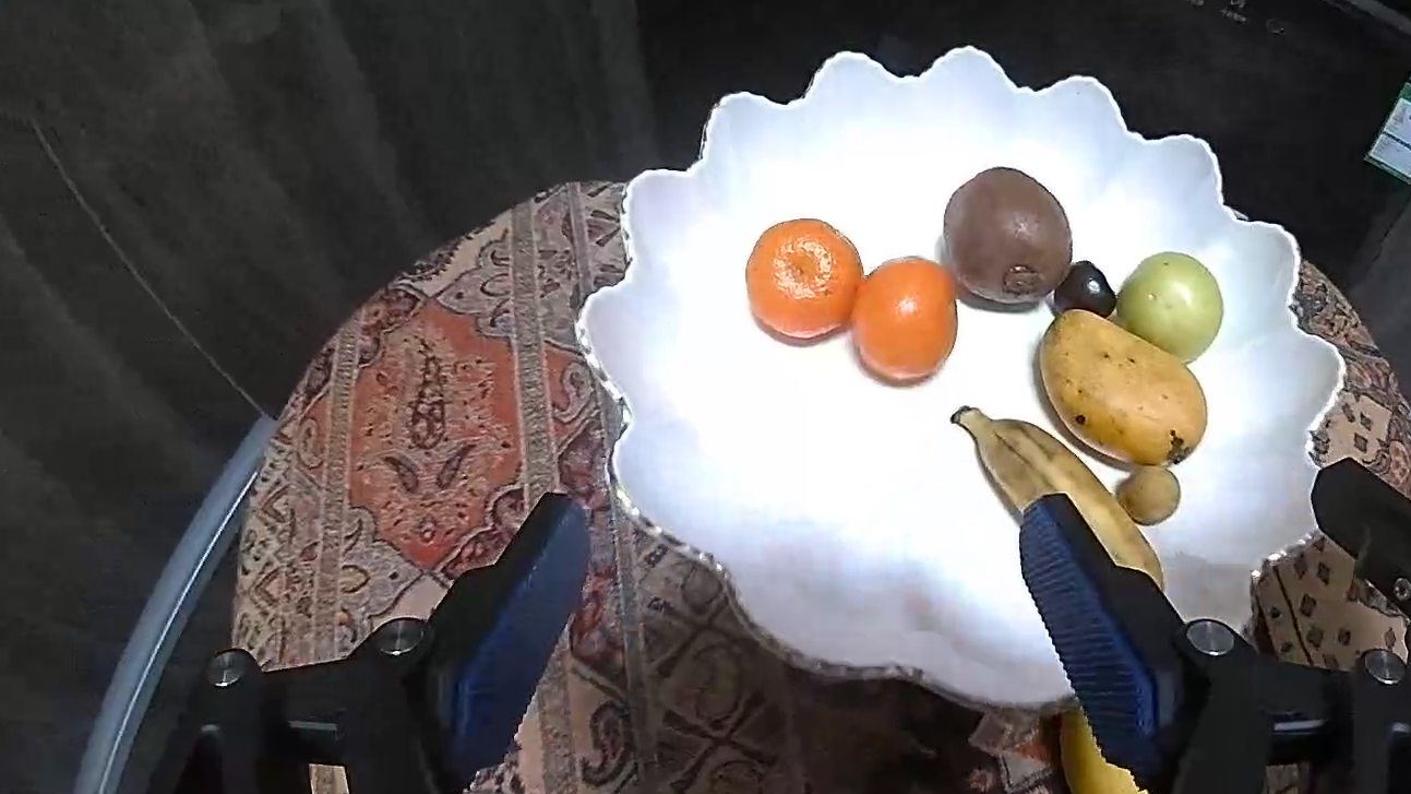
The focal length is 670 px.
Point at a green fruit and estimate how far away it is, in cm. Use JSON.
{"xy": [1169, 303], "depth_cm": 24.1}
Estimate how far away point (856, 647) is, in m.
0.17
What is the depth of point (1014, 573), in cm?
22.3
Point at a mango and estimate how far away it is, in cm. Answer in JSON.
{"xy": [1124, 390], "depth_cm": 22.8}
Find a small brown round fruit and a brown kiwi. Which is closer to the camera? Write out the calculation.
Small brown round fruit: at (1149, 495), depth ≈ 21.9 cm
Brown kiwi: at (1005, 234), depth ≈ 26.1 cm
Comparison: 21.9 < 26.1
Answer: small brown round fruit
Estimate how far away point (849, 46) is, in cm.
44.4
